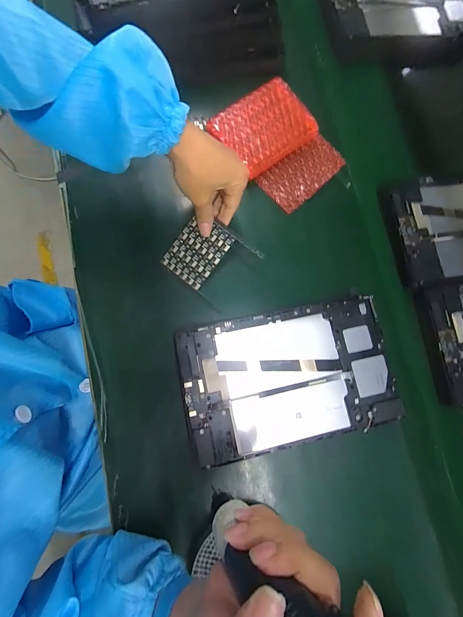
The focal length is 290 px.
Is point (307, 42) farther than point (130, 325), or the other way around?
point (307, 42)

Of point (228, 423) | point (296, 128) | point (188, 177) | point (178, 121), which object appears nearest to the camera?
point (178, 121)

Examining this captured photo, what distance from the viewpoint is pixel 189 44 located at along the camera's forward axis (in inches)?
14.53

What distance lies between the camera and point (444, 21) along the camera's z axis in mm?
455

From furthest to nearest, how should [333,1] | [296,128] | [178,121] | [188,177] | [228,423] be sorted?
[333,1]
[296,128]
[228,423]
[188,177]
[178,121]

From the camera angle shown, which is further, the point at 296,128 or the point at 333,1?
the point at 333,1

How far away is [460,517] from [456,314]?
0.25m

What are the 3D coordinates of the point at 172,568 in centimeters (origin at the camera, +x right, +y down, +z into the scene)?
(-4.9, 21.9, 24.2)

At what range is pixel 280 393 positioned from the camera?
323 mm

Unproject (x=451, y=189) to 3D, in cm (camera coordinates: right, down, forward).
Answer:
(30.8, -16.6, 40.2)

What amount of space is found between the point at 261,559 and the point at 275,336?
0.21 metres

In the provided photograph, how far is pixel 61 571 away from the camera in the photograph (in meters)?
0.27

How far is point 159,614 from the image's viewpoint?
21.2cm

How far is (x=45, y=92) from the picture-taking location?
0.21m

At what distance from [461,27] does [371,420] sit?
61.6 cm

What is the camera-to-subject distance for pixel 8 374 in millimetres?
304

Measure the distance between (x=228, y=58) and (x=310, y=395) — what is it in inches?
18.06

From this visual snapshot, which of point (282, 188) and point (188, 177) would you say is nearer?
point (188, 177)

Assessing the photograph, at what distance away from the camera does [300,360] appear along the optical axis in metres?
0.33

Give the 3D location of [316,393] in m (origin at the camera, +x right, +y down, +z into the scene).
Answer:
(0.097, 0.097, 0.326)

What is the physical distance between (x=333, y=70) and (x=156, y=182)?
13.66 inches

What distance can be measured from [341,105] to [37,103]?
0.47 metres

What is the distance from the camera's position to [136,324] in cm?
38.7
